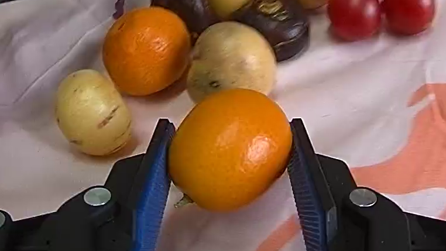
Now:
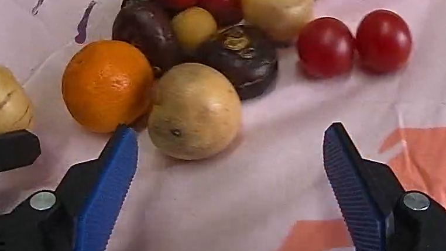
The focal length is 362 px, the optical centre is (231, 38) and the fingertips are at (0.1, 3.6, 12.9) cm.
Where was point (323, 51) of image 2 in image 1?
[352, 13]
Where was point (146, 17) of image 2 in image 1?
out of view
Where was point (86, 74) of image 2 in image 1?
[126, 37]
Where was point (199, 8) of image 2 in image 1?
out of view
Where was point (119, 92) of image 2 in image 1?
[159, 53]
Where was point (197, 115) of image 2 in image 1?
[234, 67]
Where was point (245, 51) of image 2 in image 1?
[278, 14]
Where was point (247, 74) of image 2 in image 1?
[281, 34]
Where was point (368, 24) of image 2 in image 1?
out of view
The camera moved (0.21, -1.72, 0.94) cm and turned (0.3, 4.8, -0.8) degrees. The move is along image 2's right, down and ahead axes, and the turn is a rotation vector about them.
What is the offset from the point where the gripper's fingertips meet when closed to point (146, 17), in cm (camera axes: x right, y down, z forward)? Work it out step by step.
Same point in image 1: out of view, so can't triangulate
Depth by eye ≈ 17.8 cm
Right of the camera = (x - centre x) × depth / focal length = (146 - 231) × 17.8 / 362 = -4.2 cm
Down from the camera = (y - centre y) × depth / focal length = (17 - 38) × 17.8 / 362 = -1.0 cm
Offset = (right, down, depth) - fingertips = (-4.2, -1.0, 17.8) - (0.1, 3.6, 12.9) = (-4.3, -4.6, 4.9) cm
Between the fingers? no
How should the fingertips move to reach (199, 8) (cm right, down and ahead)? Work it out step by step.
Same point in image 1: out of view, so can't triangulate
Depth by eye ≈ 20.1 cm
Right of the camera = (x - centre x) × depth / focal length = (199 - 231) × 20.1 / 362 = -1.8 cm
Down from the camera = (y - centre y) × depth / focal length = (8 - 38) × 20.1 / 362 = -1.7 cm
Offset = (right, down, depth) - fingertips = (-1.8, -1.7, 20.1) - (0.1, 3.6, 12.9) = (-1.9, -5.3, 7.2) cm
Between the fingers? no
